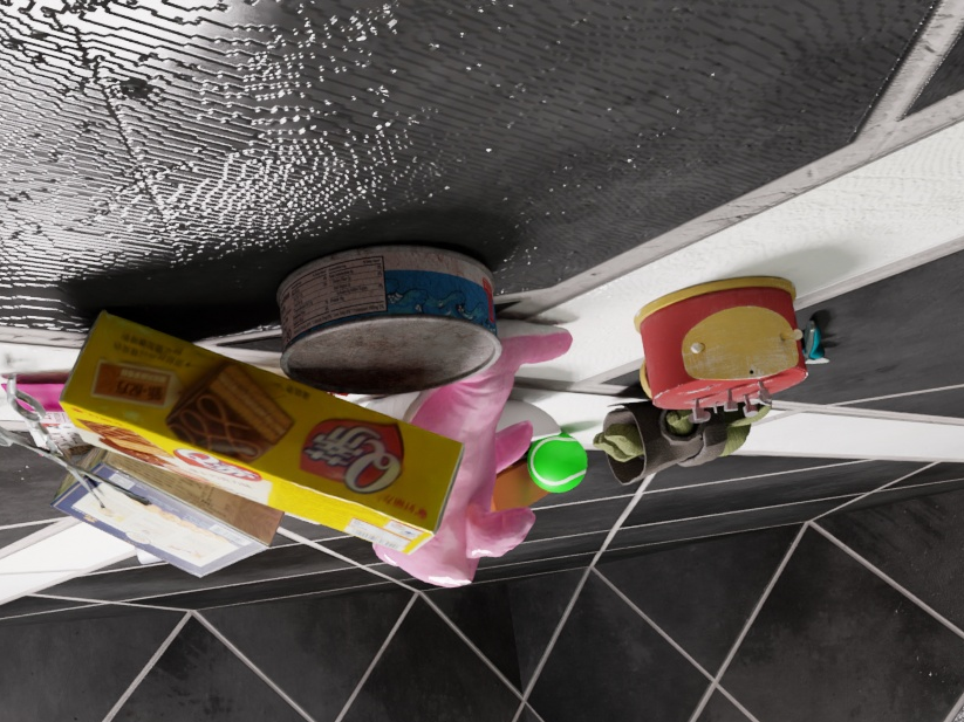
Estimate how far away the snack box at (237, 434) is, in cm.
67.2
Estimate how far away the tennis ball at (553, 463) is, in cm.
116.8
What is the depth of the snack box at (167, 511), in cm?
86.1
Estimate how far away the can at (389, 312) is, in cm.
63.7
